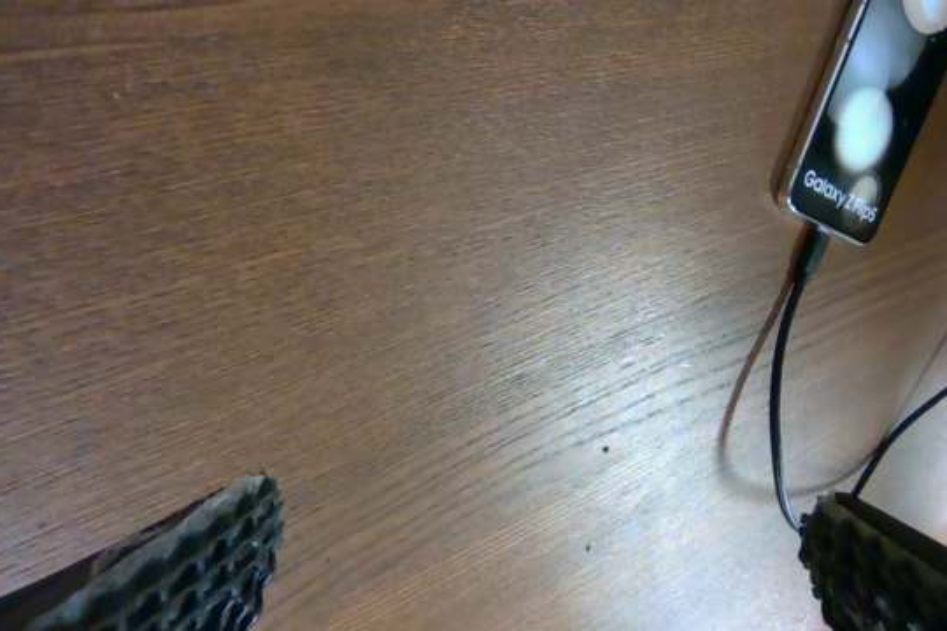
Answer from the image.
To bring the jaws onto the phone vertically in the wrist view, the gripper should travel 7 cm up.
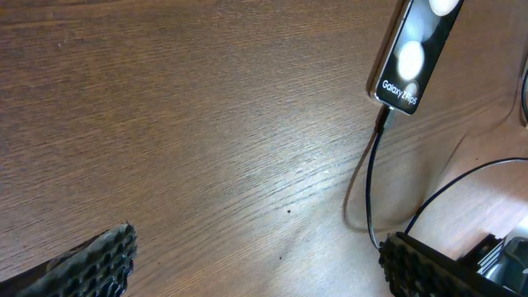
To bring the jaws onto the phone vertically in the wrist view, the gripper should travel 7 cm up.
